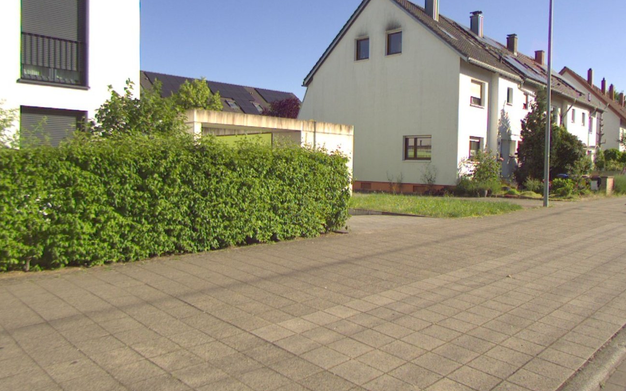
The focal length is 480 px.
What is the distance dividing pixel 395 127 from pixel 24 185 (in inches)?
850

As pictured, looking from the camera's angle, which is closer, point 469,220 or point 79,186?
point 79,186

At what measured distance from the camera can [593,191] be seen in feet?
70.8

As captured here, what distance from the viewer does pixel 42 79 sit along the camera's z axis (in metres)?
10.7

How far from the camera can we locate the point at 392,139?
84.1ft

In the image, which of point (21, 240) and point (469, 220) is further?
point (469, 220)

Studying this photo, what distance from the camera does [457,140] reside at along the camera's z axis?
75.9ft

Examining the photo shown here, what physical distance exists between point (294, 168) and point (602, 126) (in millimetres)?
50305

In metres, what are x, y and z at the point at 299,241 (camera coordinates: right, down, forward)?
(-0.23, 0.73, 8.02)

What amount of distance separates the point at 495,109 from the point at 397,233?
61.5 feet

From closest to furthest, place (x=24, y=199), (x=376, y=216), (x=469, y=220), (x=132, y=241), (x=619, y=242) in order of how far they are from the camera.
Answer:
(x=24, y=199) < (x=132, y=241) < (x=619, y=242) < (x=469, y=220) < (x=376, y=216)

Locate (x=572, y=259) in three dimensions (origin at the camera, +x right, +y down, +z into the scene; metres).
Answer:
(4.03, 0.95, 7.60)

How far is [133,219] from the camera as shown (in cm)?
646

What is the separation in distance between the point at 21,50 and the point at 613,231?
1355 cm

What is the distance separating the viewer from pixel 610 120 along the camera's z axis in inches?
1896

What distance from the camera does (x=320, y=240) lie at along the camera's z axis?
8.14 m

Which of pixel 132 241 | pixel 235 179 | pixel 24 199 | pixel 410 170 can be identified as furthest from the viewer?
pixel 410 170

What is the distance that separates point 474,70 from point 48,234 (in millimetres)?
22033

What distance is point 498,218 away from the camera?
12.1 m

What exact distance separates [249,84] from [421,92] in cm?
4024

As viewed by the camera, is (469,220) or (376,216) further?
(376,216)

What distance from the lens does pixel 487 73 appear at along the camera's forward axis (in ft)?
82.0

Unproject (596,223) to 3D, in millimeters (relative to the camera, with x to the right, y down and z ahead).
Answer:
(6993, 653, 12065)
